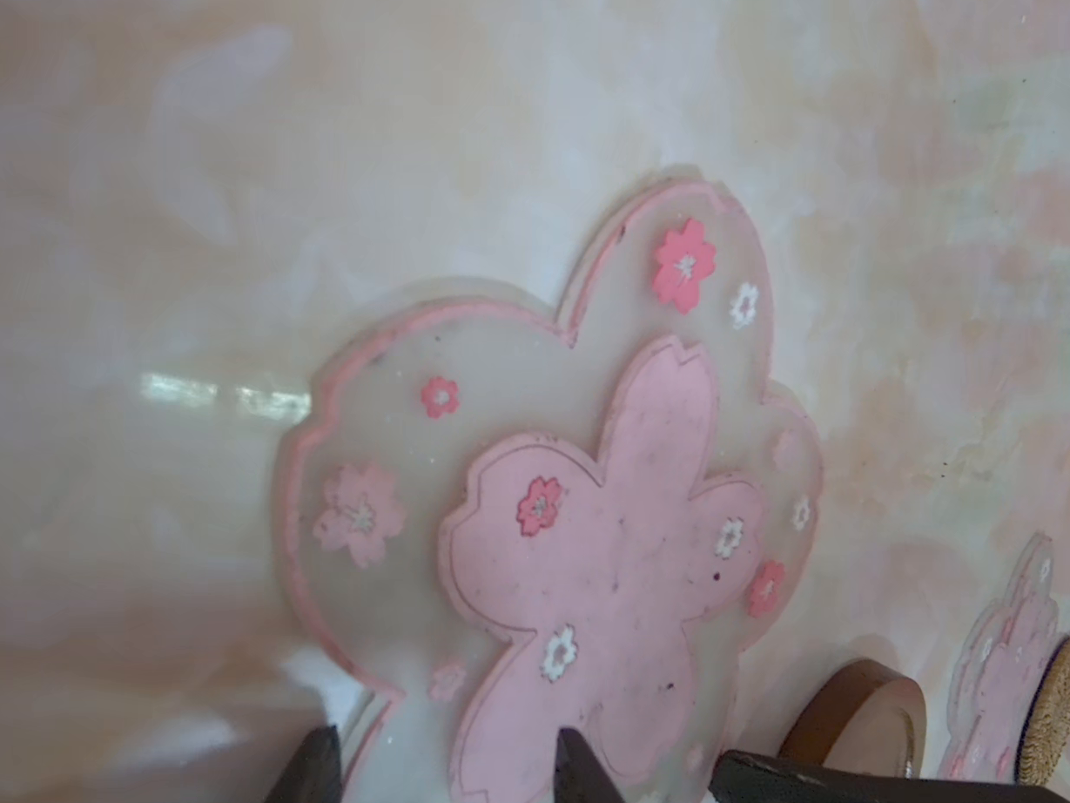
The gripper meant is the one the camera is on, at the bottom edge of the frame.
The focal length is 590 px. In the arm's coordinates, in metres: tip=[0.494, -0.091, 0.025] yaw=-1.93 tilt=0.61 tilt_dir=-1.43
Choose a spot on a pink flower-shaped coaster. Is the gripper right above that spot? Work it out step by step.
Pink flower-shaped coaster: pixel (548, 510)
Spot straight below the gripper: (408, 716)
Offset right in the picture ≈ 0.030 m
Offset up in the picture ≈ 0.031 m
Picture right, in the arm's axes = (cos(yaw), sin(yaw)) = (cos(-1.93), sin(-1.93)) = (-0.352, -0.936)
Picture up, in the arm's axes = (-sin(yaw), cos(yaw)) = (0.936, -0.352)
Move = offset right × picture right + offset up × picture up = 0.030 × (-0.352, -0.936) + 0.031 × (0.936, -0.352) = (0.018, -0.039) m
Goal = tip + move = (0.494, -0.091) + (0.018, -0.039) = (0.512, -0.130) m
Length of the move = √(0.018² + (-0.039)²) = 0.043 m
Lined up (within 0.02 m)? 0.043 ≥ 0.02, so no
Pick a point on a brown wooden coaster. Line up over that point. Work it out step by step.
Brown wooden coaster: pixel (862, 725)
Spot straight below the gripper: (408, 716)
Offset right in the picture ≈ 0.163 m
Offset up in the picture ≈ -0.061 m
Picture right, in the arm's axes = (cos(yaw), sin(yaw)) = (cos(-1.93), sin(-1.93)) = (-0.352, -0.936)
Picture up, in the arm's axes = (-sin(yaw), cos(yaw)) = (0.936, -0.352)
Move = offset right × picture right + offset up × picture up = 0.163 × (-0.352, -0.936) + (-0.061) × (0.936, -0.352) = (-0.114, -0.131) m
Goal = tip + move = (0.494, -0.091) + (-0.114, -0.131) = (0.380, -0.222) m
Length of the move = √((-0.114)² + (-0.131)²) = 0.174 m
Lined up before moving (within 0.02 m)? 0.174 ≥ 0.02, so no
